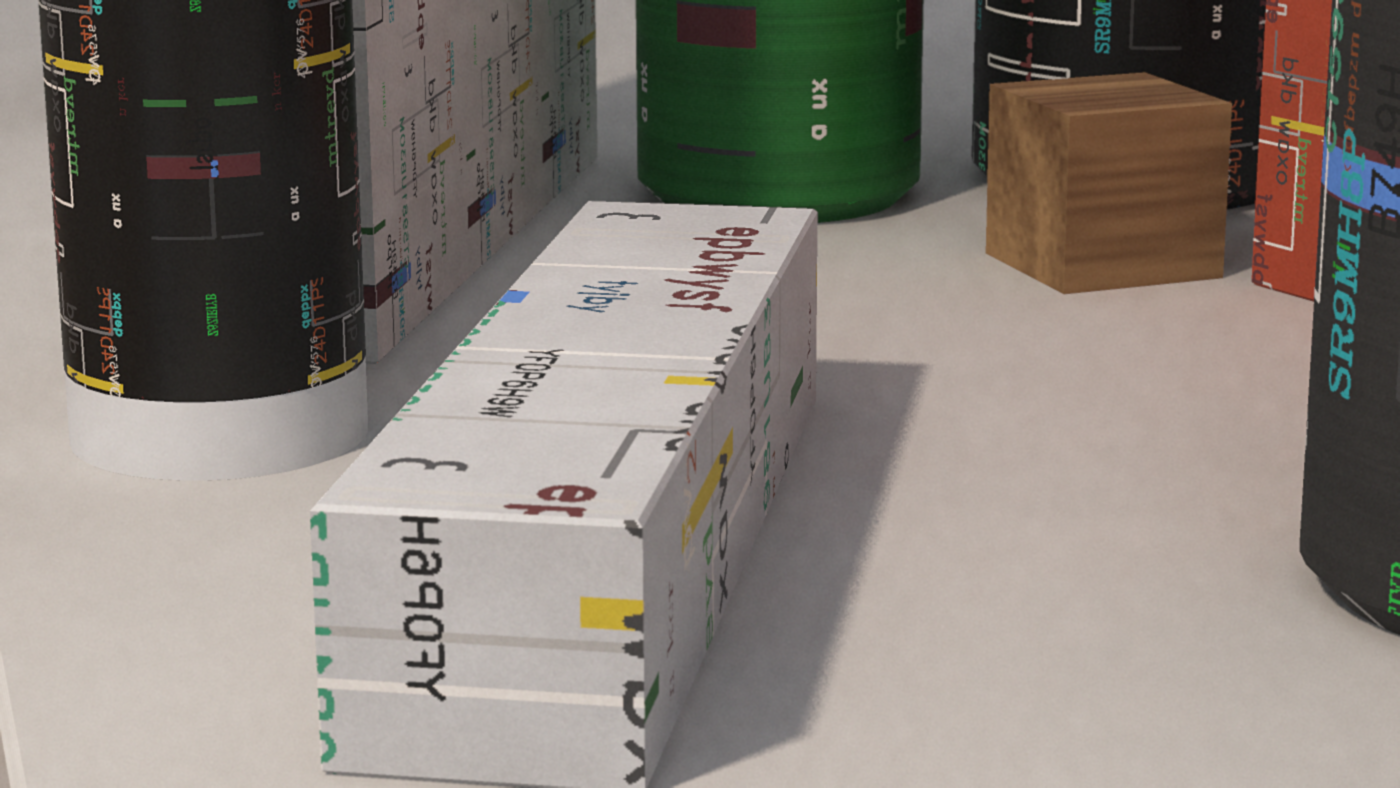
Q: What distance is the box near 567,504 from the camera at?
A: It's about 39.5 cm away.
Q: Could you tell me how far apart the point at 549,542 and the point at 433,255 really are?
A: Roughly 25.8 cm in a straight line.
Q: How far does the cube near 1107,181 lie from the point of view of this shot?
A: That's 65.3 cm.
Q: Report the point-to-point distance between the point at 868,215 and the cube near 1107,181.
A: roughly 9.4 cm
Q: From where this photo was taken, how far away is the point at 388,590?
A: It's about 39.7 cm away.
